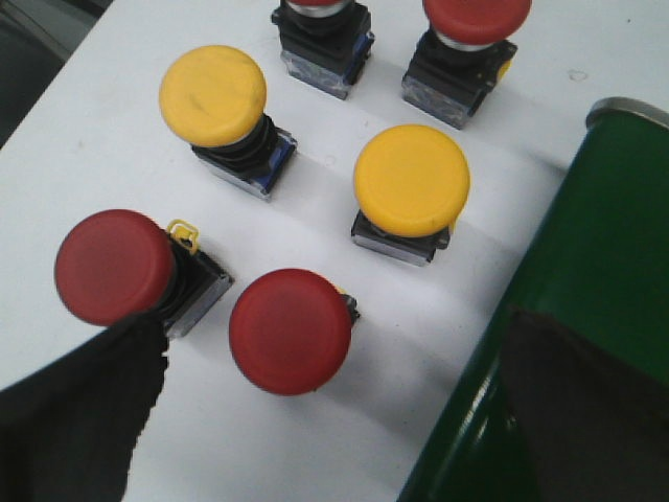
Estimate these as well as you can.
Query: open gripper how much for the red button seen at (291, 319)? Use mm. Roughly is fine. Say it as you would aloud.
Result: thirty-eight millimetres
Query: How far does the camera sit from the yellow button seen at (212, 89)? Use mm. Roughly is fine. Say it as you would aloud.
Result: one hundred seventy-nine millimetres
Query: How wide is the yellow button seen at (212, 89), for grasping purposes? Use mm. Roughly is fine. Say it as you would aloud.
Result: thirty-seven millimetres
